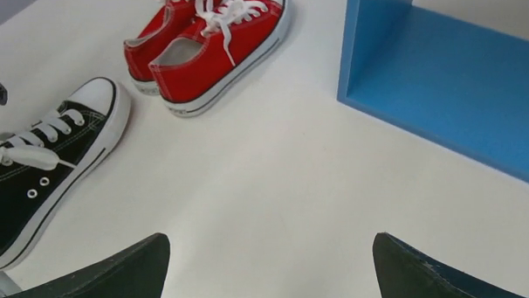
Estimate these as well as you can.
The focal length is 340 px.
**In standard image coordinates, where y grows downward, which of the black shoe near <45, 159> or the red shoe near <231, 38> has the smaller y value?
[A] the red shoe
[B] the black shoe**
A

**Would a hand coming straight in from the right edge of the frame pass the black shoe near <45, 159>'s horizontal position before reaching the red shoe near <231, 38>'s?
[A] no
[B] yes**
A

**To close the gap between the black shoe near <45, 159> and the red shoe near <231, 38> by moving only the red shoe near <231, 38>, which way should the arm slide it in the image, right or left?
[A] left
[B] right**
A

